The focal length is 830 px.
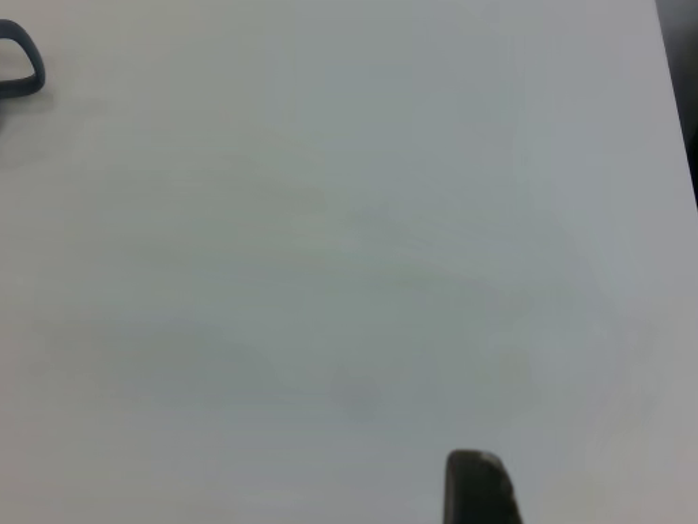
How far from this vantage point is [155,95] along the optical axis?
60.4cm

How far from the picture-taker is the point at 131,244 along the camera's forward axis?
53.6 centimetres

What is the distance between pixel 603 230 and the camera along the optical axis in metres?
0.580

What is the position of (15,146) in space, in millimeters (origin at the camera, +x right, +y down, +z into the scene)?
(-230, -80, 568)

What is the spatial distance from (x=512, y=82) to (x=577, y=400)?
262 mm

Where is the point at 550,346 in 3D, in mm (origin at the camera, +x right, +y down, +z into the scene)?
(127, 53, 528)

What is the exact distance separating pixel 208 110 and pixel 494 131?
21.0 cm

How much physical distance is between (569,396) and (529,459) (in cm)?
5.0

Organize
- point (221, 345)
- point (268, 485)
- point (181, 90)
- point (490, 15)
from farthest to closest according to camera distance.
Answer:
point (490, 15) > point (181, 90) > point (221, 345) > point (268, 485)

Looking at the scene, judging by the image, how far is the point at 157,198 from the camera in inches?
21.94

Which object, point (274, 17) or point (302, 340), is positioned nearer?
point (302, 340)

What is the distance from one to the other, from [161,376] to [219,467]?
6.7 centimetres

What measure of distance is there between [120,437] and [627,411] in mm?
302

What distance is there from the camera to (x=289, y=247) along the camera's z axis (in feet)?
1.796

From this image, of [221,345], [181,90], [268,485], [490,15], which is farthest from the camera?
[490,15]

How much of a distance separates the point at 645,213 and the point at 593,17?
195mm

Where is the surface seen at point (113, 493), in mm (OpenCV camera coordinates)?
(-130, 128, 451)

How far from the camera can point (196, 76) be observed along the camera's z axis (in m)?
0.618

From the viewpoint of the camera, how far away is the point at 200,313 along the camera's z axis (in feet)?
1.688

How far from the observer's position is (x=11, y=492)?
0.446m

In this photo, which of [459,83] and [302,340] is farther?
[459,83]

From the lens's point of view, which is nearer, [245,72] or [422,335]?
[422,335]

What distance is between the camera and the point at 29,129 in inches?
22.69
